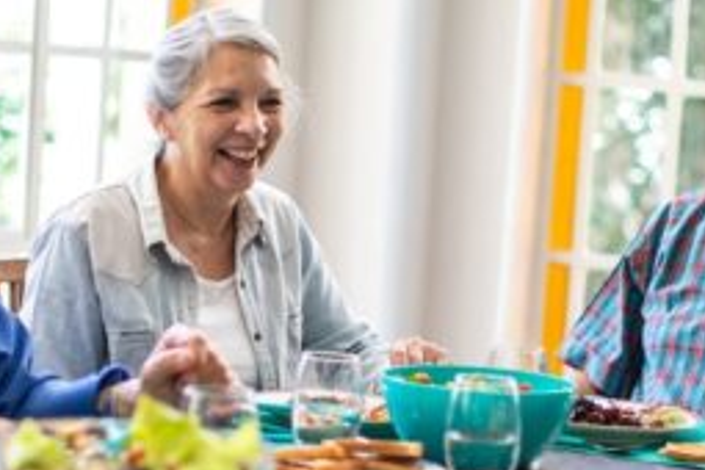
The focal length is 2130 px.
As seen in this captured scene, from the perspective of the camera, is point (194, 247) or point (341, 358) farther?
point (194, 247)

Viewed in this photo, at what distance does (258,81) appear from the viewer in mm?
3225

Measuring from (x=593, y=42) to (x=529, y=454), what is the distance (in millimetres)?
2345

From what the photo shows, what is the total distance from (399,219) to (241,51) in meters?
1.42

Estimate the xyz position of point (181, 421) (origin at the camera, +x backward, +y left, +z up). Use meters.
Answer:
(-1.88, 0.15, -0.17)

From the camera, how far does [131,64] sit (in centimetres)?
439

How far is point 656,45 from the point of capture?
4.63 m

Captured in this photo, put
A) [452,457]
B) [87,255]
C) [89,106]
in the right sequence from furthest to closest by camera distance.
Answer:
[89,106], [87,255], [452,457]

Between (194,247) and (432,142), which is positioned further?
(432,142)

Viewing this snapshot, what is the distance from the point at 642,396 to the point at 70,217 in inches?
39.3

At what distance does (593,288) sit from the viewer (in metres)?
4.72

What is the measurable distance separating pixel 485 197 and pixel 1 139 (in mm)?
1134

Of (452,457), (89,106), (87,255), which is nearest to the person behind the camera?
(452,457)

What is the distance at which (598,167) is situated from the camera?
4.70 metres

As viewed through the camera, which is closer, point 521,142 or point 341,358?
point 341,358

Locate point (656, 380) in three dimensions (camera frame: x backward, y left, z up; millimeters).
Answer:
(-3442, -488, -233)

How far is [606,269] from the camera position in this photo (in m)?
4.68

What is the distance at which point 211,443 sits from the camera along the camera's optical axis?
1.82 meters

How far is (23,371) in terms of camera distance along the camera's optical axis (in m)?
2.75

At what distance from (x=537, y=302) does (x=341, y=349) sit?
1436mm

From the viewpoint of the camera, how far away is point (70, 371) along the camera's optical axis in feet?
9.93

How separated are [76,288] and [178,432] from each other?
3.98 feet

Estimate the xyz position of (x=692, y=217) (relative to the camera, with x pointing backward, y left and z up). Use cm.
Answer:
(-353, -56, 3)
